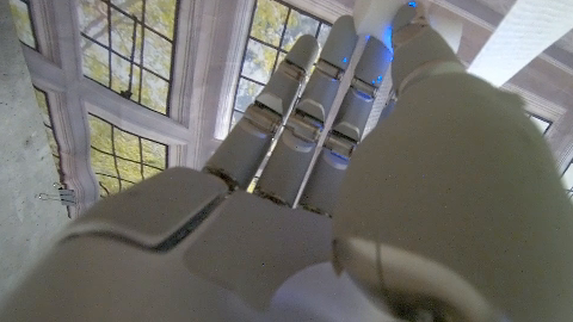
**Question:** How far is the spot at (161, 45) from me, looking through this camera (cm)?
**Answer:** 49.8 cm or so.

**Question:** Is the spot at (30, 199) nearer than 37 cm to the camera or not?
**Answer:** No

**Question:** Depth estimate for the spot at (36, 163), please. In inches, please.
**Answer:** Approximately 34.7 in.

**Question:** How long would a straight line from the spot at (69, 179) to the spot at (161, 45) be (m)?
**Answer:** My estimate is 0.442 m.

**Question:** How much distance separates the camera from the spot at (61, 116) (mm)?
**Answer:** 627 mm or so.

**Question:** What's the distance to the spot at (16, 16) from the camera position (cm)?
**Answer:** Looks like 52.8 cm.

